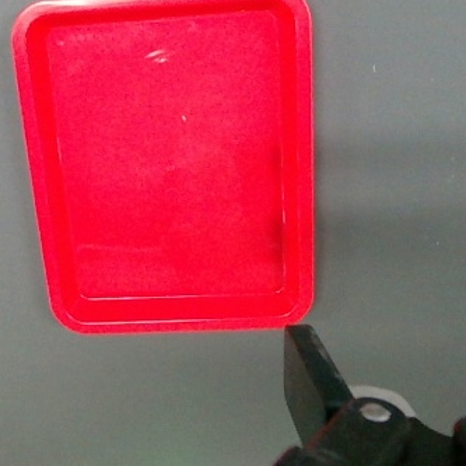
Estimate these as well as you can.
(1) Do we move right or left to line up with the red tray at pixel [170, 157]?
Solution: Right, I think.
(2) how far is the red tray at pixel [170, 157] in front of gripper along the direction its pointing
Solution: It's 368 millimetres.
(3) To point my fingers straight at the red tray at pixel [170, 157], up or down in my image?
Solution: It's up.
